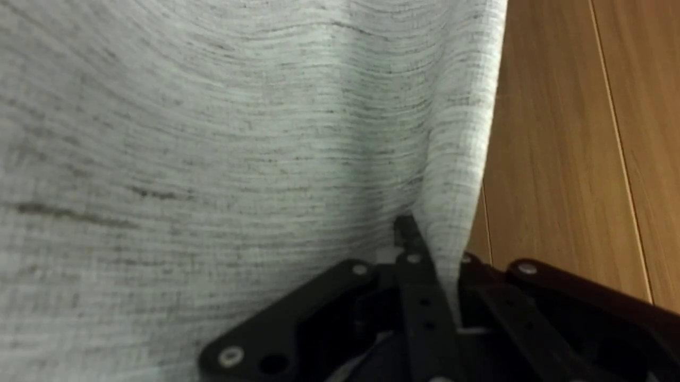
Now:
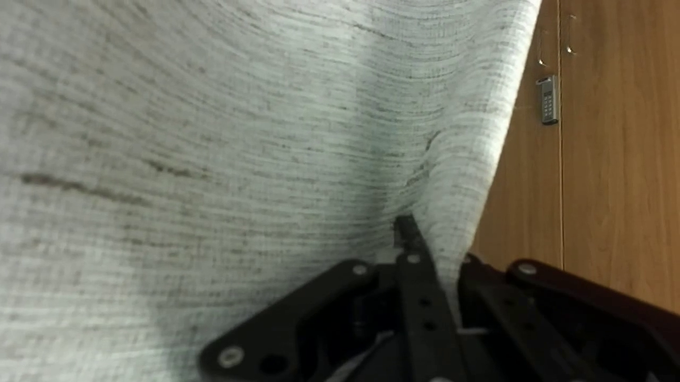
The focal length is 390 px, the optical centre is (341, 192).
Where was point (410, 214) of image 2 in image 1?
moved
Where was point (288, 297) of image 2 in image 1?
on the gripper
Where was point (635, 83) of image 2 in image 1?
[536, 118]
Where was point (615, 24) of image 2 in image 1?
[515, 68]
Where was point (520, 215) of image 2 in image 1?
hidden
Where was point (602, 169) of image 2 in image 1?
[518, 193]
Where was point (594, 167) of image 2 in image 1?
[511, 192]
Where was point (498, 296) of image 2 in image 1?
on the gripper
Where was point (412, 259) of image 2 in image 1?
on the gripper
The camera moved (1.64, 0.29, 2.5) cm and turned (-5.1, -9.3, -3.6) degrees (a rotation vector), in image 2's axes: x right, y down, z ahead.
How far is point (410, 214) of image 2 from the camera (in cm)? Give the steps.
Same point in image 1: it moved, so can't triangulate
Estimated depth ≈ 16.7 cm
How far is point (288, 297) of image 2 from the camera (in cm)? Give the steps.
Same point in image 1: it moves with the camera, so can't triangulate
Estimated depth ≈ 10.8 cm
